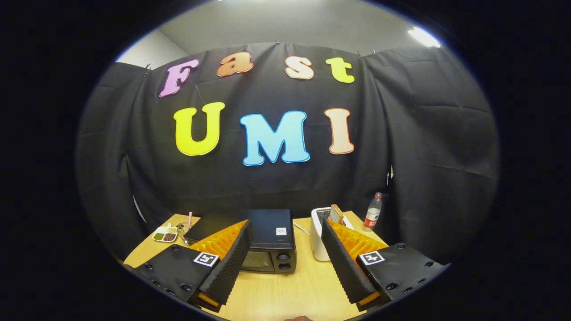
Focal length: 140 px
which farther point (279, 182) vs the white toaster located at (317, 236)	Point (279, 182).
distance camera to point (188, 212)	0.740 m.
distance from camera to point (228, 107)	0.740 m.
d(point (228, 107), the white toaster located at (317, 236))	0.872 m.
point (293, 118) distance from point (225, 82)	0.536 m.
point (225, 129) depth from viewpoint	0.751 m.
point (396, 162) ↔ point (279, 182) distance	0.821 m.
